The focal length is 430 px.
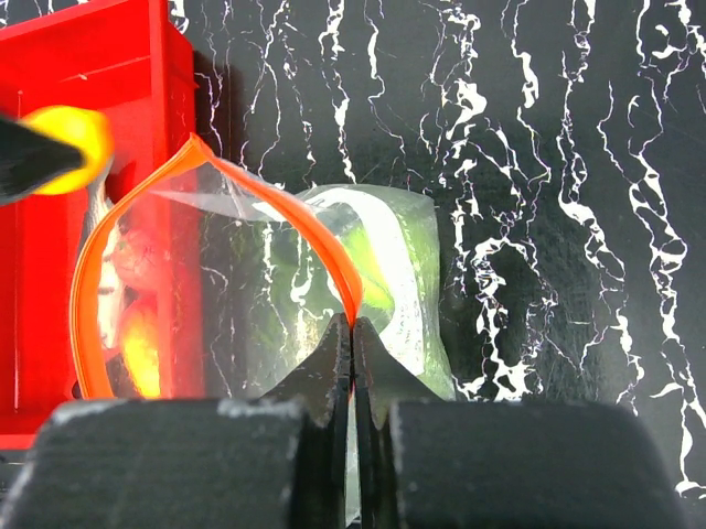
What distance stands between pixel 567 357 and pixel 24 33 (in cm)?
62.2

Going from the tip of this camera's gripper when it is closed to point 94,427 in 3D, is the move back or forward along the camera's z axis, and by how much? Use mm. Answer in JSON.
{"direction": "back", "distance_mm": 116}

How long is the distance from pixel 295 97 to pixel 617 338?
14.90 inches

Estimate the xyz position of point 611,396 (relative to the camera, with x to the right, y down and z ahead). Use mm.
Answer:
(209, 104, 351)

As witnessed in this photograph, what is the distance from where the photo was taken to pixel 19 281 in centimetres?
51.5

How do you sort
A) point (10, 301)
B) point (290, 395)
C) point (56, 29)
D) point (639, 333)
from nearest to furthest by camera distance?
point (290, 395), point (639, 333), point (56, 29), point (10, 301)

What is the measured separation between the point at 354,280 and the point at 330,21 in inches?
16.93

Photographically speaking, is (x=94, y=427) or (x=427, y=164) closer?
(x=94, y=427)

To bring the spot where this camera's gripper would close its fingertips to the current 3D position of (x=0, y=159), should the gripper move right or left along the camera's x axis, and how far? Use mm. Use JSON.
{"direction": "left", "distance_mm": 250}

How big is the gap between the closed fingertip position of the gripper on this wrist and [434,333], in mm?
250

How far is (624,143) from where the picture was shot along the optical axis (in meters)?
0.364

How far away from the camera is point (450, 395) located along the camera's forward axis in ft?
1.250

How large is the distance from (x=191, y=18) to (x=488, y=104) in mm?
354

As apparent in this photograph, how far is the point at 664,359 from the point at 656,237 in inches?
3.92

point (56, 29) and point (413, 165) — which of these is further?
point (56, 29)

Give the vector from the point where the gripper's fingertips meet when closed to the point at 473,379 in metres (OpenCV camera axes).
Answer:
(0.104, 0.078, 0.231)

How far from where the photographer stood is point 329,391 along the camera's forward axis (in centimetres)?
8.3

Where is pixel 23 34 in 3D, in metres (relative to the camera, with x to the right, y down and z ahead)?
(-0.351, -0.247, 0.450)

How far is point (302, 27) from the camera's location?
0.454 meters

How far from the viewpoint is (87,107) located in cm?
52.2

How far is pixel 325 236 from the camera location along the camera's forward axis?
10.9cm

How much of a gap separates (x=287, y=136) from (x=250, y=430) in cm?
44.6

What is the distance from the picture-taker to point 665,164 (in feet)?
1.164

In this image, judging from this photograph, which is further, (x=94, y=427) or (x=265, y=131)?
(x=265, y=131)

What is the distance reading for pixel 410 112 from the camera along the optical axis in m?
0.415

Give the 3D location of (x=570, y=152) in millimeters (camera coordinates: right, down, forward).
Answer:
(187, -102, 375)

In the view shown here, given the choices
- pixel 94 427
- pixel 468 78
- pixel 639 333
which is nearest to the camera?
pixel 94 427
